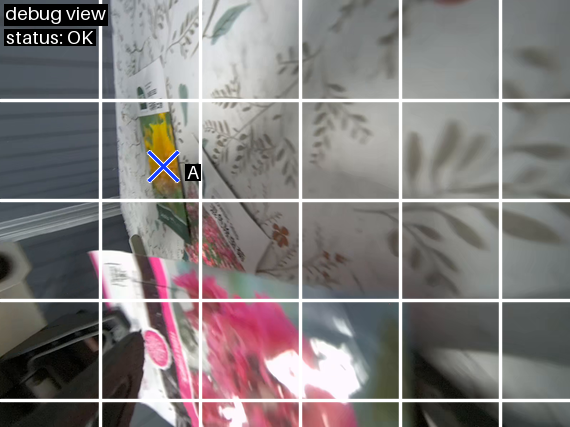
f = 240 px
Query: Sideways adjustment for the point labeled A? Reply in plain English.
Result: About 11.9 cm to the left.
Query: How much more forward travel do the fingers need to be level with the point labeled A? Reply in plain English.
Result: 21.0 cm forward.
